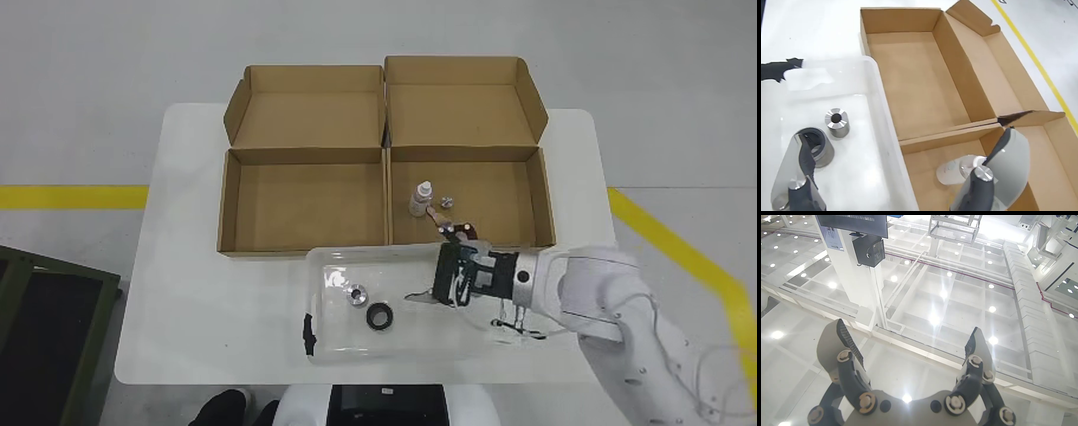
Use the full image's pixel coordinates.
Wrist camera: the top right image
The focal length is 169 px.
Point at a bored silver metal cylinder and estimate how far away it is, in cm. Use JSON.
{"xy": [837, 123], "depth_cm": 28.0}
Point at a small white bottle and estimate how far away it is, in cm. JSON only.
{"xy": [955, 170], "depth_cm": 25.7}
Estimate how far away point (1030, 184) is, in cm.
27.5
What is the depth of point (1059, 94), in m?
1.39
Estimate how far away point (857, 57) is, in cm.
28.1
